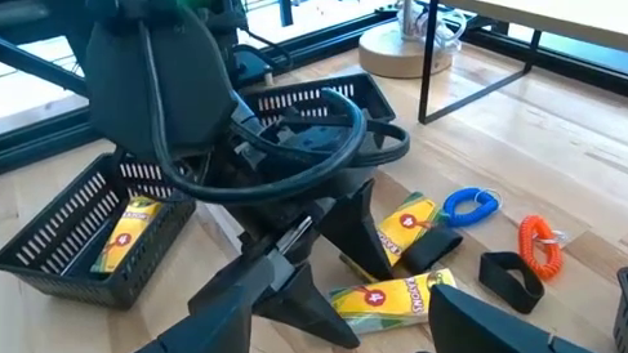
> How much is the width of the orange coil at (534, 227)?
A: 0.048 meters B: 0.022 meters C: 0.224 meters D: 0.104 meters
A
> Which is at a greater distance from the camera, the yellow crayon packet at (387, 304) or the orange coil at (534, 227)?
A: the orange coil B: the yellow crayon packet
A
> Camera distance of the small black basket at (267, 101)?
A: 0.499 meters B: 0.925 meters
A
